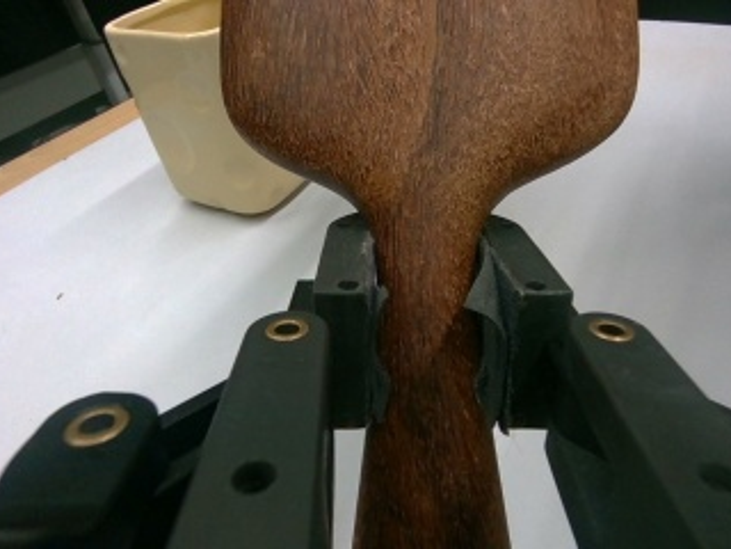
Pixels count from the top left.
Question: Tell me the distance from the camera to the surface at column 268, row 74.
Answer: Maybe 4 inches.

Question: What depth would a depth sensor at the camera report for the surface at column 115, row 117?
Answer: Estimated at 19 inches.

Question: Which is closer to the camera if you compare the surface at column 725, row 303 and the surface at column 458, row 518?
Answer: The surface at column 458, row 518, I think.

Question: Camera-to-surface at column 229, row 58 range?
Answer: Looks like 4 inches.

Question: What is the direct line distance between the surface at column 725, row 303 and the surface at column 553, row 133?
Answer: Somewhere around 7 inches.

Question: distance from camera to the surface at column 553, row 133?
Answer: Maybe 4 inches.

